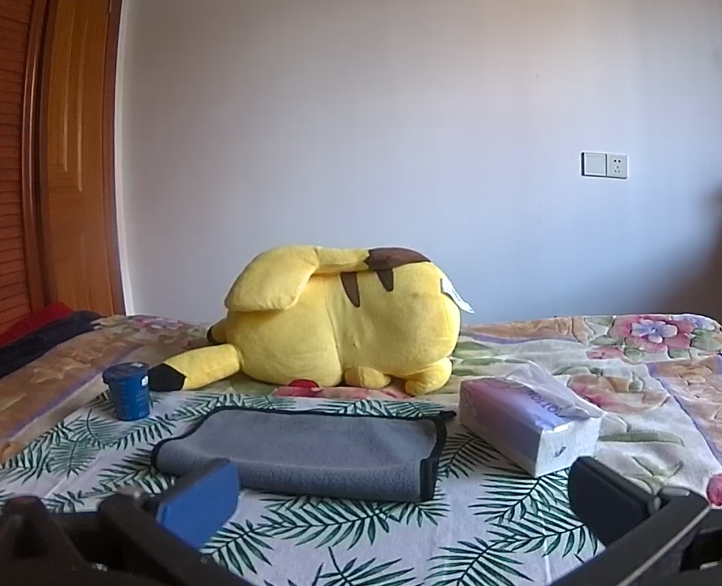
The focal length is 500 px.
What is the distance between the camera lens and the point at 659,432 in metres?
0.53

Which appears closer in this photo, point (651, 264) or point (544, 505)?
point (544, 505)

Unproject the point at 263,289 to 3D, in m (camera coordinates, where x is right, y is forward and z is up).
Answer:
(-0.145, 0.736, 0.006)

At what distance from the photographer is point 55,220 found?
5.039 ft

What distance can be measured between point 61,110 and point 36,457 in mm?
1537

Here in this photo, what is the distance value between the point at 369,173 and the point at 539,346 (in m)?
1.01

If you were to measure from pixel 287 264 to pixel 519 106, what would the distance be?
117.8 cm

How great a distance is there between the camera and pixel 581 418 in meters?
0.45

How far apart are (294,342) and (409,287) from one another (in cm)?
18.9

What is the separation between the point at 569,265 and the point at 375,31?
41.99 inches

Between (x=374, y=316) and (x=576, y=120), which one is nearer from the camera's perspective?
(x=374, y=316)

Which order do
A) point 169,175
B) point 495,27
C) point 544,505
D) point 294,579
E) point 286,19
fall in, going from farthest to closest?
point 169,175 > point 286,19 > point 495,27 > point 544,505 > point 294,579

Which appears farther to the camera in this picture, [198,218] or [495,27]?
[198,218]

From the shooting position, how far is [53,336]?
87.5cm

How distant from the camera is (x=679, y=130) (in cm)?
143.3

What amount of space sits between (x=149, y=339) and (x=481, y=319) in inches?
44.70

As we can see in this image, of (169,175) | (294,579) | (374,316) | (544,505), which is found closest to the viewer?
(294,579)

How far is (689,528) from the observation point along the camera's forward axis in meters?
0.06

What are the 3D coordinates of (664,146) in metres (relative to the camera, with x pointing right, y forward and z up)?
(1.034, 1.457, 0.542)

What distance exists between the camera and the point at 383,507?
0.41 m

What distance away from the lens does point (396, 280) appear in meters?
0.75

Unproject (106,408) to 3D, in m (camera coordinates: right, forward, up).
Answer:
(-0.360, 0.623, -0.152)

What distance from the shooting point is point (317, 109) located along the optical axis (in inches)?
66.84
